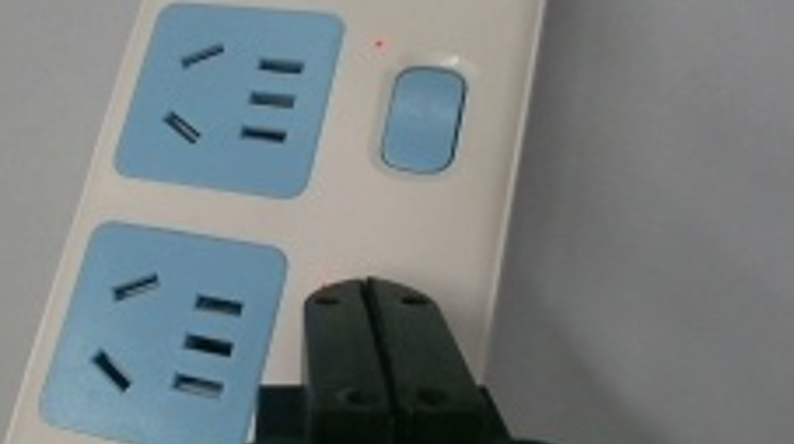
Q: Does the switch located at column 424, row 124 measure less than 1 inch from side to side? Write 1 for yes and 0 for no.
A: 1
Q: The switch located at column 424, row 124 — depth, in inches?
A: 4.6 inches, roughly.
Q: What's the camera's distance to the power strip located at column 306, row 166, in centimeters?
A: I'd say 12.0 centimeters.
